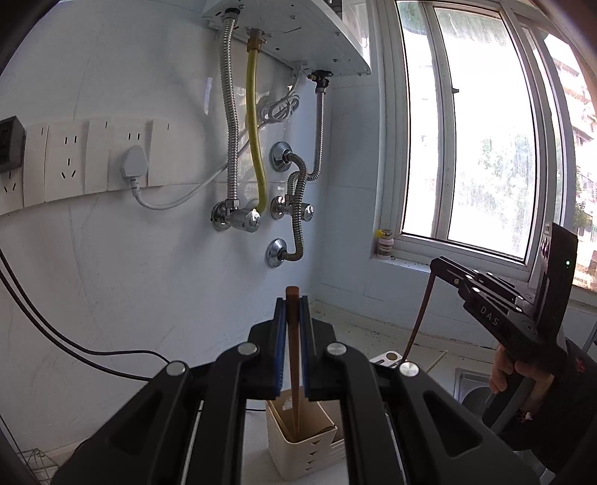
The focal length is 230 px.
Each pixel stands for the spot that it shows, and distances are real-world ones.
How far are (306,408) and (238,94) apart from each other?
0.48 m

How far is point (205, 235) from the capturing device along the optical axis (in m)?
0.35

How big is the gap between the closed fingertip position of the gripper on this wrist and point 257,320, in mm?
405

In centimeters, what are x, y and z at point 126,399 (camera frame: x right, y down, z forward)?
(-28.3, 25.3, 24.4)

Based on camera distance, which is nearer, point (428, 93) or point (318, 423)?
point (318, 423)

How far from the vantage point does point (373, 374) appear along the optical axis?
63 millimetres

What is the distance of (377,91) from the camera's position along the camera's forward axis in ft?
1.58

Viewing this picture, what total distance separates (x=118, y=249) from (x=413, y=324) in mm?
697

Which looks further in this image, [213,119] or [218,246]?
[218,246]

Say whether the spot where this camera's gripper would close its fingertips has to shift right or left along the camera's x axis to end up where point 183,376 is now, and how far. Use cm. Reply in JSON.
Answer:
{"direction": "left", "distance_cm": 3.5}

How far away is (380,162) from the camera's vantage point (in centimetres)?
55.3

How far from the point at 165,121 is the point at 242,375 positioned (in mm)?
307

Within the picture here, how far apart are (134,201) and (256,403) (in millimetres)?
419

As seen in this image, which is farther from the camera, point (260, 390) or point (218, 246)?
point (218, 246)

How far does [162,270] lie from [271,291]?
0.28 m

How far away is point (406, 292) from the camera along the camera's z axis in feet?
1.87

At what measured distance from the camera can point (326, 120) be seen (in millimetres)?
566

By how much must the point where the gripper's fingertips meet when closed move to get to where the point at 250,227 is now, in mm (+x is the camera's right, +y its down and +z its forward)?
(-64, -67, 198)

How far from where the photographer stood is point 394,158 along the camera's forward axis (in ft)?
1.88

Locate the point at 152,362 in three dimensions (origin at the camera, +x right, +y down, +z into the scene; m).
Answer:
(-0.235, 0.186, 0.291)

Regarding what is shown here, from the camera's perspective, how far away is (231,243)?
39.8cm

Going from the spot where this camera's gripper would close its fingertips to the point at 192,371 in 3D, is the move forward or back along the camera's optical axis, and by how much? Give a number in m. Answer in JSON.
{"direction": "back", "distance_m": 0.065}

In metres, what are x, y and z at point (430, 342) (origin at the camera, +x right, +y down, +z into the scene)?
(0.390, 0.265, 0.533)

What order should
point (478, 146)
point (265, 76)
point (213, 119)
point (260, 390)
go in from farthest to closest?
1. point (478, 146)
2. point (265, 76)
3. point (213, 119)
4. point (260, 390)

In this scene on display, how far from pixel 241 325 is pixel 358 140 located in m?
0.55

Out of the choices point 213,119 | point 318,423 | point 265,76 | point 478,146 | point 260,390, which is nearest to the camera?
point 260,390

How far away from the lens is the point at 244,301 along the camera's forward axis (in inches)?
18.03
